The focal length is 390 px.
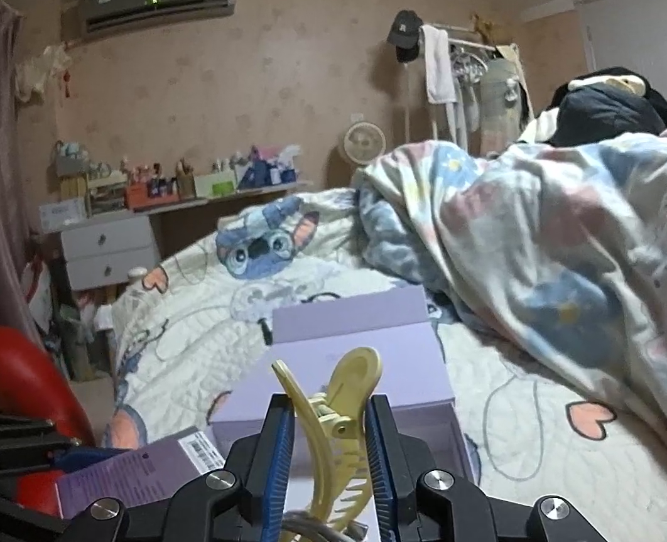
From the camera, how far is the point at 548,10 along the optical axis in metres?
2.042

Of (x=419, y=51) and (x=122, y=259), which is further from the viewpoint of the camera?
(x=419, y=51)

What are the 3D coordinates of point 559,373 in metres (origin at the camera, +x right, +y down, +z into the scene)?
(0.249, 0.108, 0.362)

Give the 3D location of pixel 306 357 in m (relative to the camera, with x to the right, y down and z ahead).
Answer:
(-0.033, 0.104, 0.458)

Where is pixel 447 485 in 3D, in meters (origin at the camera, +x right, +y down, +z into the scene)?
(0.025, 0.047, 0.073)

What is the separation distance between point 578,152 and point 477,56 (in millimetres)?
1378

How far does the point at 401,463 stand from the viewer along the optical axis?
0.083 metres

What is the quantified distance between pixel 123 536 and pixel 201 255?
747mm

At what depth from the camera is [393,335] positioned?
0.482 meters

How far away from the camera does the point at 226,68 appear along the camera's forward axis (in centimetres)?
178.8

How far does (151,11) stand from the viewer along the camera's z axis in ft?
4.891

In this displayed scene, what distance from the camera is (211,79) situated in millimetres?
1777

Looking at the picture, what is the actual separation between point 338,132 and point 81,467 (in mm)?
2096

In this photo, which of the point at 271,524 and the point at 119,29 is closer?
the point at 271,524

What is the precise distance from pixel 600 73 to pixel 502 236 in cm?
65.4

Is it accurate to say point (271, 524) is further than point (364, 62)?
No

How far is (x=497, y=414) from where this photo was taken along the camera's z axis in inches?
13.00

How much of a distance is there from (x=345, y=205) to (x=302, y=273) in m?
0.226

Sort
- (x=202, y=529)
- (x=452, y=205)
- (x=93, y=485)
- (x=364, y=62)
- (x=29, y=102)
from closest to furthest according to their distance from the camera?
(x=202, y=529), (x=93, y=485), (x=452, y=205), (x=29, y=102), (x=364, y=62)

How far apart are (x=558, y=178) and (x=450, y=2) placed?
243.2 cm

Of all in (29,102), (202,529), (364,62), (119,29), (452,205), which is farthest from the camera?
(364,62)

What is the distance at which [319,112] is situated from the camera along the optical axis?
200.0cm

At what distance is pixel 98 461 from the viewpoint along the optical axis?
0.158 metres
